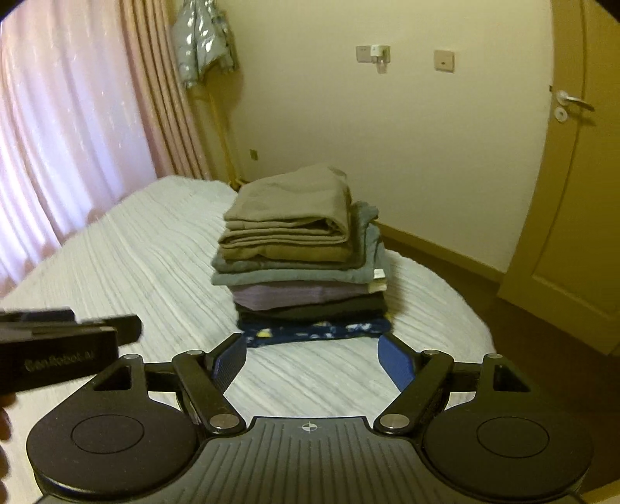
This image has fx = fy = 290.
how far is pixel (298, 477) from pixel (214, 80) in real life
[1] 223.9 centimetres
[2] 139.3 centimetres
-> [1] 223.9 centimetres
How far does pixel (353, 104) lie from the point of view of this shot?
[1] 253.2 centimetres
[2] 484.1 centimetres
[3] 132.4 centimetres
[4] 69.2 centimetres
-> [3] 132.4 centimetres
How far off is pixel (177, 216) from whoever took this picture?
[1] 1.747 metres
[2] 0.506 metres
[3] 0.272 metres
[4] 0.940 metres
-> [4] 0.940 metres
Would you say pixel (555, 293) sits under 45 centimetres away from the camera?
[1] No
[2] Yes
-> [1] No
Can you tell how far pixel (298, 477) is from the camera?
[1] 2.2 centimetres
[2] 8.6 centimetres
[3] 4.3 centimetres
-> [3] 4.3 centimetres
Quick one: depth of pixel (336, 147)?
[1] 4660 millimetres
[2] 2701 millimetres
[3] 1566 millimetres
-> [3] 1566 millimetres
